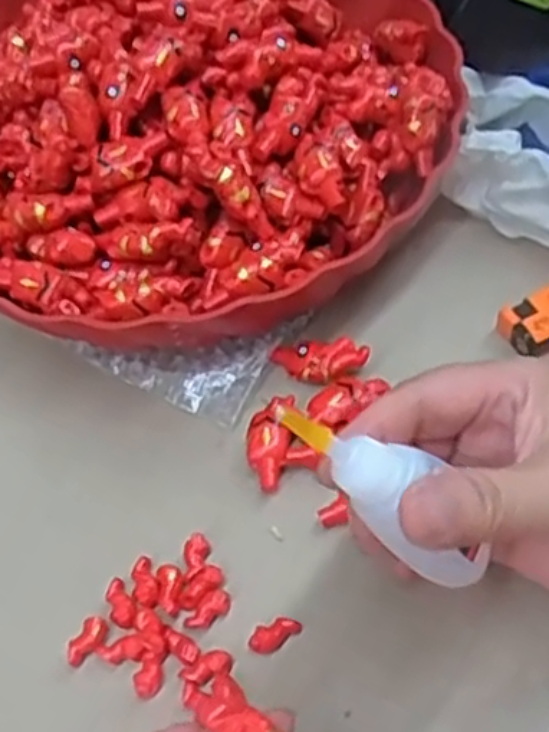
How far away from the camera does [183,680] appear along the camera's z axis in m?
0.301

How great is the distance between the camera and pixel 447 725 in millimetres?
290

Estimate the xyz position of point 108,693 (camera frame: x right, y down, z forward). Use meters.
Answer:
(-0.058, 0.113, 0.305)

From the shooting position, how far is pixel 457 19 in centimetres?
43.6

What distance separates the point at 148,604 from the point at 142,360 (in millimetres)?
111

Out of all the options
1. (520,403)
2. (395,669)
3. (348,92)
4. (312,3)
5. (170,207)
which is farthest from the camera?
(312,3)

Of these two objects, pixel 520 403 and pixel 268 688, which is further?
pixel 268 688

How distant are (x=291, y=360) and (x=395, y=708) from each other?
0.147m

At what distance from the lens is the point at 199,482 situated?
350mm

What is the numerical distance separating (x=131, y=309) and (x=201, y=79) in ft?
0.327

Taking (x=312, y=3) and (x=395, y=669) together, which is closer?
(x=395, y=669)

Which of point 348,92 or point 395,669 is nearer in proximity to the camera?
point 395,669

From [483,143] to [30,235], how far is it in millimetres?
193

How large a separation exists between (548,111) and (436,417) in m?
0.214

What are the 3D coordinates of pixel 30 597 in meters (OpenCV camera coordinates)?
(-0.090, 0.085, 0.330)

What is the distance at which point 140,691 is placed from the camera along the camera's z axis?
0.987ft

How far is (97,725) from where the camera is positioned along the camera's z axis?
0.981 feet

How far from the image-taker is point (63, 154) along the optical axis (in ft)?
1.178

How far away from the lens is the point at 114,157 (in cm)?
36.0

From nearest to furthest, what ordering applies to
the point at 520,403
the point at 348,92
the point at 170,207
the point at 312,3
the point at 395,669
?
the point at 520,403, the point at 395,669, the point at 170,207, the point at 348,92, the point at 312,3

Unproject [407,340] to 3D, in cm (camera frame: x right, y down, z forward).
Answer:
(5.6, -1.1, 38.4)

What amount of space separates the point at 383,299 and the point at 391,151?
0.061 metres

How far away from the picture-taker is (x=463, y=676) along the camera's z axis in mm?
295
